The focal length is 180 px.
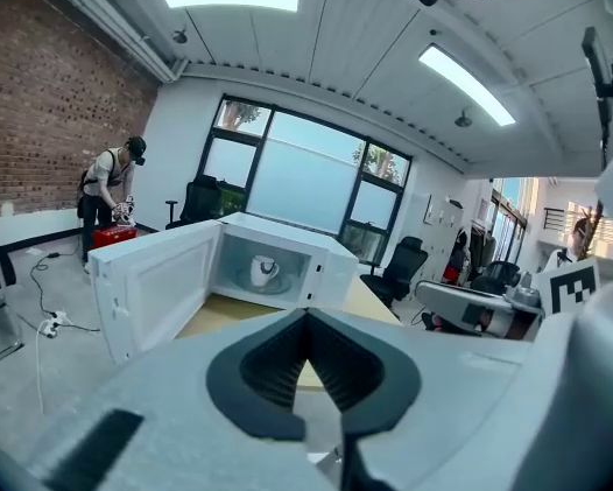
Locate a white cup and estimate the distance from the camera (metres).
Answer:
(262,271), 0.571 metres

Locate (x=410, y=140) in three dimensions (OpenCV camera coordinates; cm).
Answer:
(171.8, -165.7, 232.9)

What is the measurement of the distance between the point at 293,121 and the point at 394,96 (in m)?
1.500

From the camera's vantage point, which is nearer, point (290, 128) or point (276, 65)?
point (276, 65)

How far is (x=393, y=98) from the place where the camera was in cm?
173.4

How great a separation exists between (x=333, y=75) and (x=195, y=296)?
8.656 feet

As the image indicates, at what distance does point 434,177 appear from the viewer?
8.524ft

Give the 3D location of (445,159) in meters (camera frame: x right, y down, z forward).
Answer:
(2.513, -1.470, 2.461)

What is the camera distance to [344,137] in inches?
97.47

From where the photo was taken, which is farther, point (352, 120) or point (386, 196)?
point (386, 196)

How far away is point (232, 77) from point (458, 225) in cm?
426.5

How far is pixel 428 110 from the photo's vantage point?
1.689m

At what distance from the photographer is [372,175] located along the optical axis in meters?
2.691

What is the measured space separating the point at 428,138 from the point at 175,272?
3583mm

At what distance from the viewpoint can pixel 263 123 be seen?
2238 mm

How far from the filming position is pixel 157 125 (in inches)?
71.75

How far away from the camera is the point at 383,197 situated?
2820mm
